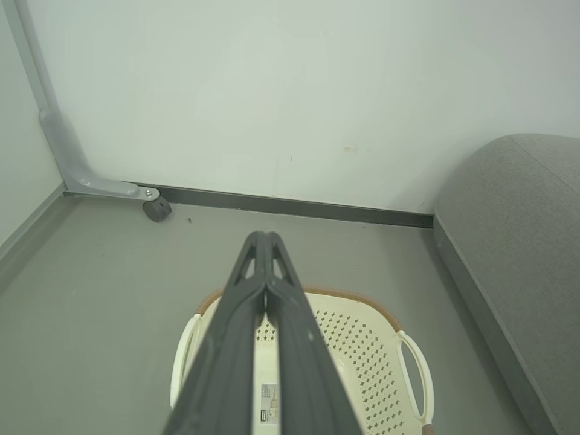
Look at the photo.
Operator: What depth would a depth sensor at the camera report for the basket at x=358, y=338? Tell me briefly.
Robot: About 500 millimetres.
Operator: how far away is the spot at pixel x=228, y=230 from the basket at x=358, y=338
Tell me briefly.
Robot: 395 millimetres
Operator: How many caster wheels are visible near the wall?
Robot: There is one caster wheel visible.
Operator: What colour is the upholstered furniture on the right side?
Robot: The upholstered furniture is grey.
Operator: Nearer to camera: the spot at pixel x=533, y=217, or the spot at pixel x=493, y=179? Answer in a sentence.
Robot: The nearer one is the spot at pixel x=533, y=217.
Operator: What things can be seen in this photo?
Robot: A laundry-style basket, a rounded upholstered piece of furniture, a metal stand leg with a caster, a wall with a baseboard, the floor, and the gripper's fingers are in view.
